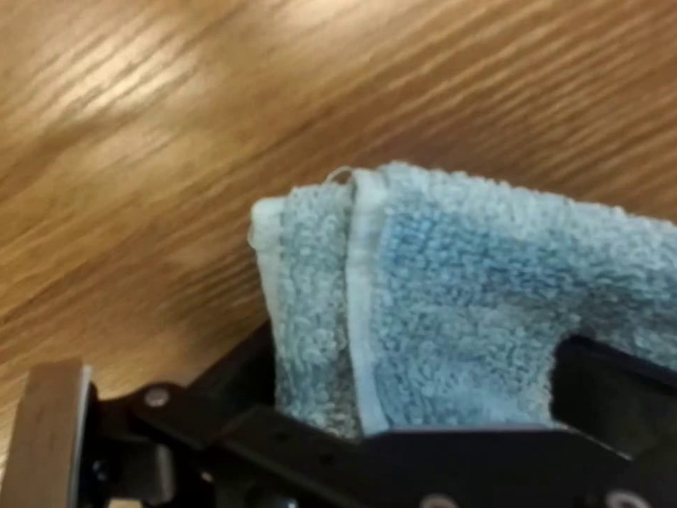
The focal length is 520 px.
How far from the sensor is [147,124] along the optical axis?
5.04 inches

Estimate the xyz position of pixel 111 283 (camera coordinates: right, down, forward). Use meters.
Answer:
(-0.062, 0.008, 0.140)

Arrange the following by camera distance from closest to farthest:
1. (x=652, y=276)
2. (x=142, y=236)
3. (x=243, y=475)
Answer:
(x=243, y=475), (x=652, y=276), (x=142, y=236)

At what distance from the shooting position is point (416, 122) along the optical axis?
124 millimetres

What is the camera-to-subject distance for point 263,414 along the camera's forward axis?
9.0 centimetres

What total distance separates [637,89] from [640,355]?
6.2 cm

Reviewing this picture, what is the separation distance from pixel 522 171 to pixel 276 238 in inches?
2.42

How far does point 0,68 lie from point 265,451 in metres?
0.115

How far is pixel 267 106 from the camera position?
4.93 inches

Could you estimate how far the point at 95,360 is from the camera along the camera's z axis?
146 mm

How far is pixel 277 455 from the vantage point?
0.265ft

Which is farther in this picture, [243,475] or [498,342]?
[498,342]

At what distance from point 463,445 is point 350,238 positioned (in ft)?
0.166

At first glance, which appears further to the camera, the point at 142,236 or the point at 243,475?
the point at 142,236

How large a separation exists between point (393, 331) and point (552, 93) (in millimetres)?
67

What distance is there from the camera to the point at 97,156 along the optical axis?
0.429ft

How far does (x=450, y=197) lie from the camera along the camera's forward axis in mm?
116

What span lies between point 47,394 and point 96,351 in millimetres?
49

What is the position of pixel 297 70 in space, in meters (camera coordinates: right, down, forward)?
(-0.010, -0.044, 0.123)

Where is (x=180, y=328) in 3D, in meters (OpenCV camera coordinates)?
(-0.044, 0.021, 0.142)

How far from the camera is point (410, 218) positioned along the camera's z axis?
117 mm

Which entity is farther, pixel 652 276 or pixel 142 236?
pixel 142 236

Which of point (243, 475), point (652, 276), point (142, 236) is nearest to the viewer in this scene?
point (243, 475)
